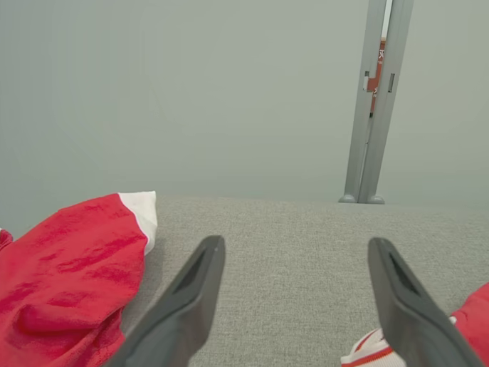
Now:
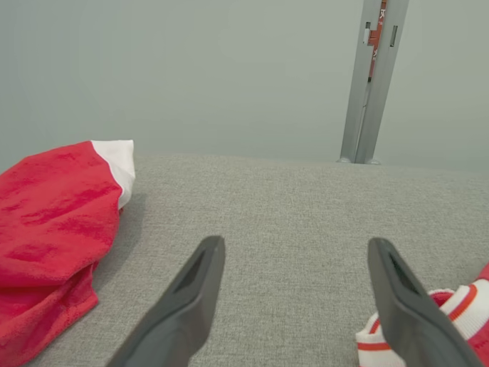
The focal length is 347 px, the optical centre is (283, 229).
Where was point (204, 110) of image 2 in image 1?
[215, 153]
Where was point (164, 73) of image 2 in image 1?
[178, 119]
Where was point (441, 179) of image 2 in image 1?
[440, 218]
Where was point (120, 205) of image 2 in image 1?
[145, 253]
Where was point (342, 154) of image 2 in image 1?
[346, 191]
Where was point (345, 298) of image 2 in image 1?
[351, 337]
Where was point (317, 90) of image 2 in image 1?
[320, 133]
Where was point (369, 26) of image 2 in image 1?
[368, 74]
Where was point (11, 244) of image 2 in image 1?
[49, 291]
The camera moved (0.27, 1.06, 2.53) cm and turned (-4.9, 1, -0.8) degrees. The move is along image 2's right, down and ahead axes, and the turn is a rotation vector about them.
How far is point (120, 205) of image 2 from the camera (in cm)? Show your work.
Match in image 1: (145, 253)
Lens distortion: small
With the camera's turn undone = (145, 253) rotated by (4.9, -1, 0.8) degrees = (138, 221)
Disparity in x = 138 - 120 = 18 px
Pixels from centre = 138 - 283 = -145 px
Depth = (focal length × move right - pixels from centre × move ahead) / disparity = (347 × 0.27 - (-145) × 2.53) / 18 = (93.69 - (-366.85)) / 18 = 460.54 / 18 = 25.6 cm
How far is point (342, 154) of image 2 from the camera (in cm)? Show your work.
Match in image 1: (346, 191)
Lens distortion: small
With the camera's turn undone = (346, 191) rotated by (4.9, -1, 0.8) degrees = (341, 162)
Disparity in y = 162 - 154 = 8 px, too small to triangulate
Depth ≈ 74.3 cm
